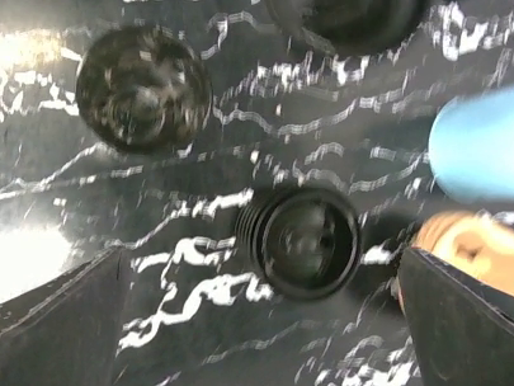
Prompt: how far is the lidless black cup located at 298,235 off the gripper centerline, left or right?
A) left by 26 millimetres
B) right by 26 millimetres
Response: B

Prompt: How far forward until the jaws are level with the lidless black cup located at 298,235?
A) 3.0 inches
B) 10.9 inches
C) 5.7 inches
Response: C

